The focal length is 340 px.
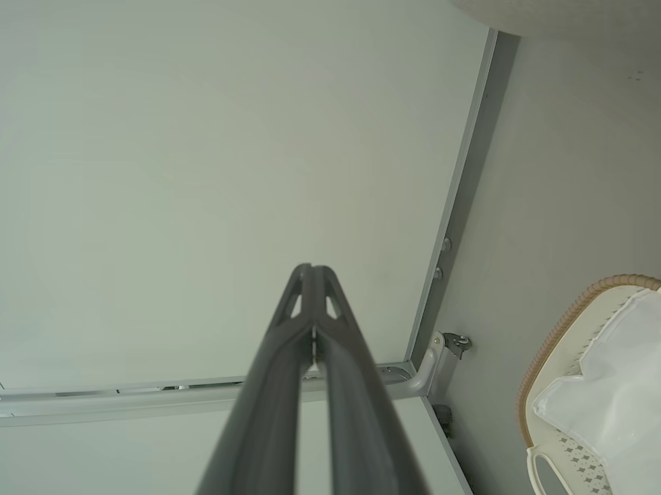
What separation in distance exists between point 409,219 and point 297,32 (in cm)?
45.2

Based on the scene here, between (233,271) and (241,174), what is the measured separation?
237 millimetres

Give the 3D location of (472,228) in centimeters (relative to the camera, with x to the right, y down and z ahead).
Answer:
(33.5, -4.4, 83.1)

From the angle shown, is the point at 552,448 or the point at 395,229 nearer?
the point at 552,448

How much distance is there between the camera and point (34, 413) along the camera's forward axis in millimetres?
780

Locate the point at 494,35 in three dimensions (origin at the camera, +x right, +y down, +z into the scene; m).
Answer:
(0.299, -0.388, 0.629)

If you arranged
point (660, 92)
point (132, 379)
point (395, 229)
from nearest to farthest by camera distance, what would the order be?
point (660, 92) < point (395, 229) < point (132, 379)

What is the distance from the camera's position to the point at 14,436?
2.372 feet

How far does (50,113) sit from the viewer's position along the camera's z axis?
21.37 inches

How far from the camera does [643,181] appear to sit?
46.1 cm

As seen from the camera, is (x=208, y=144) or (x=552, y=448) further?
(x=208, y=144)

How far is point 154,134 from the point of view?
60.4 centimetres

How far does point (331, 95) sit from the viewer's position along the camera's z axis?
635 mm

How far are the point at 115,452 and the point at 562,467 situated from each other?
871 millimetres

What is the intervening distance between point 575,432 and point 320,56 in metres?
0.693

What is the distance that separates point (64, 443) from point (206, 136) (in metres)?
0.794

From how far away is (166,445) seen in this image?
76.3 centimetres

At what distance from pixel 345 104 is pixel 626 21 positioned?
18.53 inches

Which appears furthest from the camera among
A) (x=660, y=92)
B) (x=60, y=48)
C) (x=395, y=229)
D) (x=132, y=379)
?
(x=132, y=379)

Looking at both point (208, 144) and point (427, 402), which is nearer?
point (208, 144)

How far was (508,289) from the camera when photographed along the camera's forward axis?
720 millimetres

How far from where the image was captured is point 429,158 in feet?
2.411

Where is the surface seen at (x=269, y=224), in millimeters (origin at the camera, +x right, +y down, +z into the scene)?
(-137, -51, 747)
